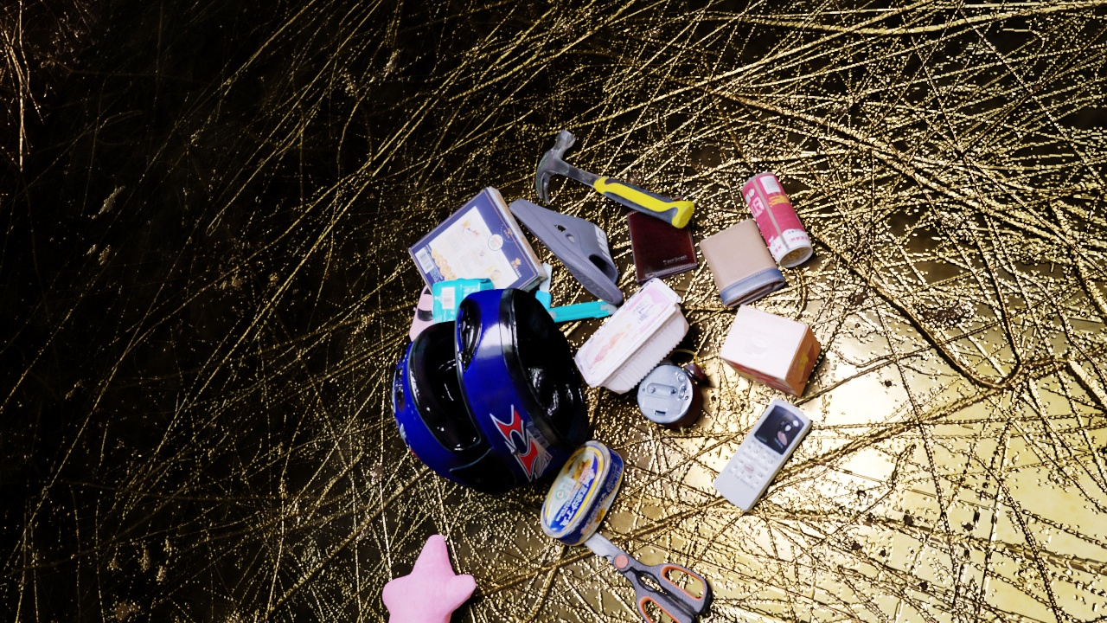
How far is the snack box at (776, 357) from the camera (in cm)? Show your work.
Edge pixels: (728, 331), (814, 365)
Actual size parallel to the image plane ≈ 12.1 cm
Size in the image = √((814 − 728)² + (365 − 331)²) = 92 px
Focal length ≈ 790 px
Depth = focal length × actual size / size in the image = 790 × 12.1 / 92 = 103.9 cm
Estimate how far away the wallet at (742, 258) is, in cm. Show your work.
Edge pixels: (724, 229), (758, 298)
Actual size parallel to the image plane ≈ 11.1 cm
Size in the image = √((758 − 724)² + (298 − 229)²) = 77 px
Depth = focal length × actual size / size in the image = 790 × 11.1 / 77 = 113.9 cm
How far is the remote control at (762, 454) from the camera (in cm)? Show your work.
Edge pixels: (796, 407), (728, 501)
Actual size parallel to the image plane ≈ 15.1 cm
Size in the image = √((796 − 728)² + (501 − 407)²) = 116 px
Depth = focal length × actual size / size in the image = 790 × 15.1 / 116 = 102.8 cm
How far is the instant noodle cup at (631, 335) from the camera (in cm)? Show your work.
Edge pixels: (589, 386), (678, 296)
Actual size parallel to the image plane ≈ 18.0 cm
Size in the image = √((678 − 589)² + (386 − 296)²) = 127 px
Depth = focal length × actual size / size in the image = 790 × 18.0 / 127 = 112.0 cm
